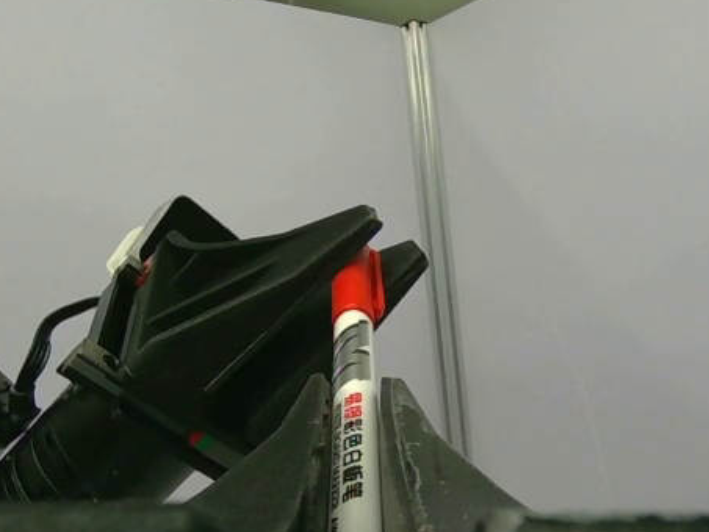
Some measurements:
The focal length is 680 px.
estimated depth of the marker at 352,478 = 0.107 m
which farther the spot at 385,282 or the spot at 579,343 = The spot at 579,343
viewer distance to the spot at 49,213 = 0.699 m
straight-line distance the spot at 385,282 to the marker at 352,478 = 0.096 m
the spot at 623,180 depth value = 0.789 m
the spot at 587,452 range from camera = 0.817 m
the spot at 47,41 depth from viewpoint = 0.734 m
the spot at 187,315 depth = 0.213 m
